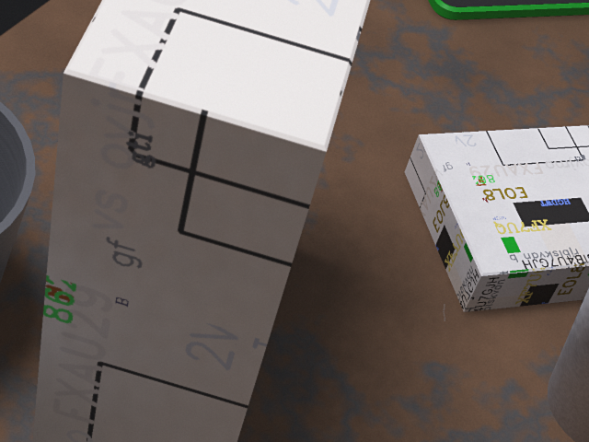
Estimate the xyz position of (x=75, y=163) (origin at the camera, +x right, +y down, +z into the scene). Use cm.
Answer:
(-5.0, -1.3, 29.2)

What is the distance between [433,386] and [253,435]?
7.7 centimetres

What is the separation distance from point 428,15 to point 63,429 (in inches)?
13.87

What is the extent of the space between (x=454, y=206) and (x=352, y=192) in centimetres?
5.1

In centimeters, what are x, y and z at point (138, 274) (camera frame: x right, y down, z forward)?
(-3.9, 1.3, 31.6)

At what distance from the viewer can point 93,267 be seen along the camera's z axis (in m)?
0.318

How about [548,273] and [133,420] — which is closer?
[133,420]

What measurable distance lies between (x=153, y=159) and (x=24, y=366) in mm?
205

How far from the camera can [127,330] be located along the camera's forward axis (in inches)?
13.11

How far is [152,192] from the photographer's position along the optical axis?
29.4cm

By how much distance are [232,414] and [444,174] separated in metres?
0.219

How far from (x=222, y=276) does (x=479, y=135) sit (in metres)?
0.275

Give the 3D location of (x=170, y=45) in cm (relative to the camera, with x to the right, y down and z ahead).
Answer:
(-2.8, -3.9, 28.4)

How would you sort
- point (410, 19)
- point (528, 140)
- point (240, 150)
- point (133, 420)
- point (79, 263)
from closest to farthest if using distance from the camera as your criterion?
point (240, 150)
point (79, 263)
point (133, 420)
point (528, 140)
point (410, 19)

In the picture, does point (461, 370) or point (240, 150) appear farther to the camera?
point (461, 370)

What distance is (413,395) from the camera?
0.493 m

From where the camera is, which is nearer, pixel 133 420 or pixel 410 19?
pixel 133 420

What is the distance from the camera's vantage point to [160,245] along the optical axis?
306 mm

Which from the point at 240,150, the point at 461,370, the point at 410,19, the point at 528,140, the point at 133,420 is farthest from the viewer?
the point at 410,19

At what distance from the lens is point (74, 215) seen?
305 millimetres

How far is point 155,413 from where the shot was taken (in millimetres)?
358

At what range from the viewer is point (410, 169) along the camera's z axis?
0.565m

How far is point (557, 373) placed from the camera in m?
0.495
